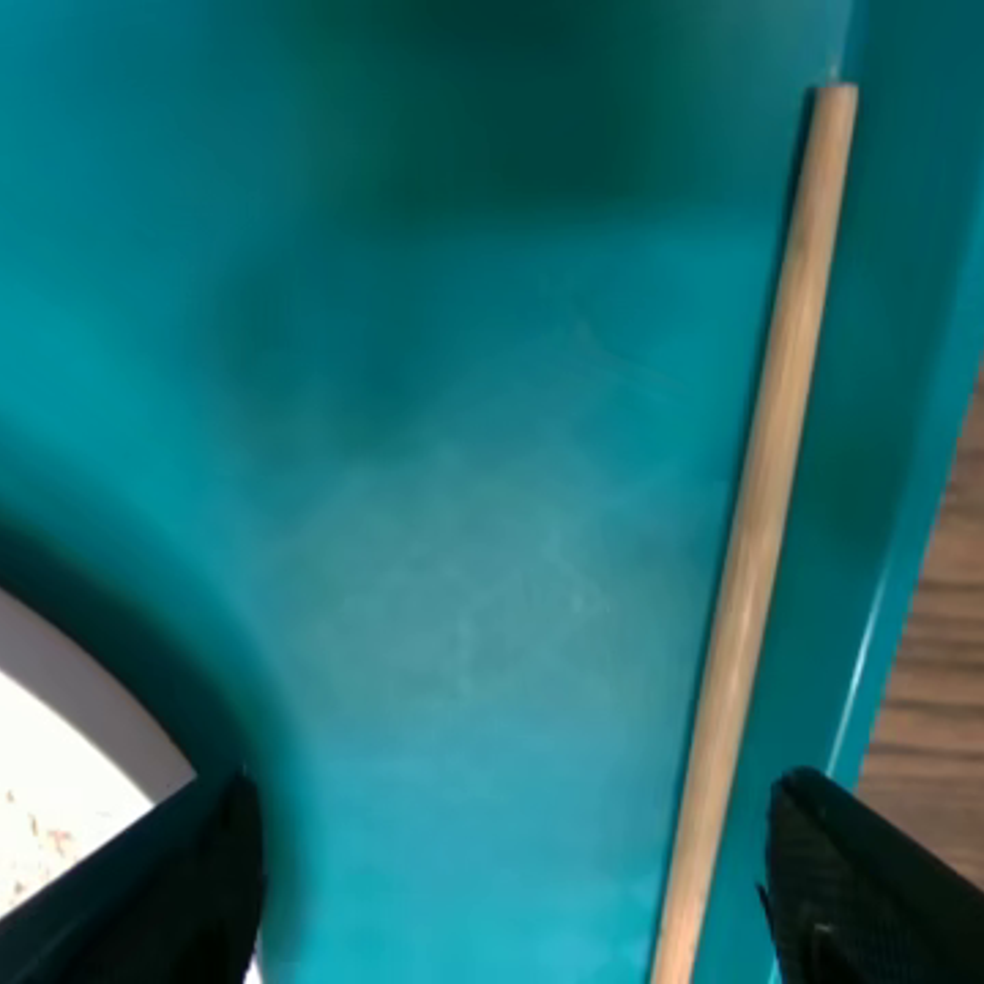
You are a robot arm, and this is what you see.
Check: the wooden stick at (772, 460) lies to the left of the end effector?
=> No.
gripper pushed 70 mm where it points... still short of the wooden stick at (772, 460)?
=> No.
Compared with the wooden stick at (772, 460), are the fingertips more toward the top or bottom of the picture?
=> Bottom.
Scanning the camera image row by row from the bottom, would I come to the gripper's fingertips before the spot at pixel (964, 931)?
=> No.
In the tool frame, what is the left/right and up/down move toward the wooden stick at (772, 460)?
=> Right 33 mm, up 27 mm.
